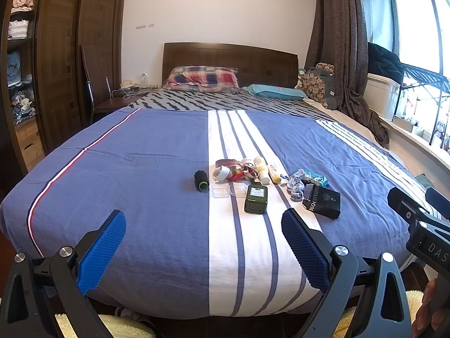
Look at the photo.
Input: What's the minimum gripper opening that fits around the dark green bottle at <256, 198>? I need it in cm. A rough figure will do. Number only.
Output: 4
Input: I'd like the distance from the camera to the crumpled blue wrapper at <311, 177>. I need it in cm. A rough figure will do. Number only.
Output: 41
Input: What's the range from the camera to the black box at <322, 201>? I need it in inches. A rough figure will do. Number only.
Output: 12
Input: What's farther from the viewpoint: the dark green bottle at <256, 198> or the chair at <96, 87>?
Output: chair
